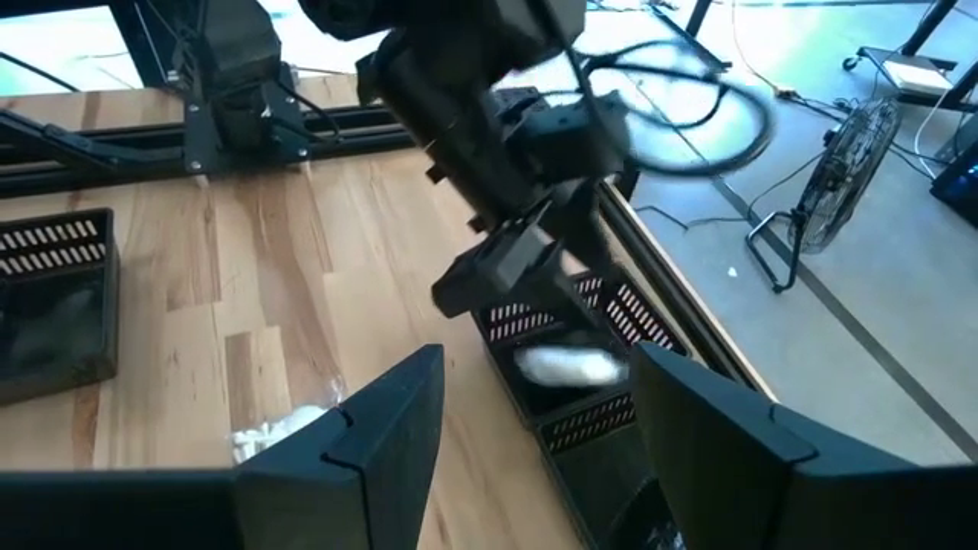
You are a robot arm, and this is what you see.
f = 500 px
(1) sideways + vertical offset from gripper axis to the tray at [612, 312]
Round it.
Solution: It's 10 cm to the right and 14 cm down.
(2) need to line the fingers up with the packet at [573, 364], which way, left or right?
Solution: Right for the packet at [573, 364].
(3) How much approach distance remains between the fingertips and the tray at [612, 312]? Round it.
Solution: Around 34 cm forward.
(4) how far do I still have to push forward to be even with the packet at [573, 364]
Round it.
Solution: That'd be 24 cm.
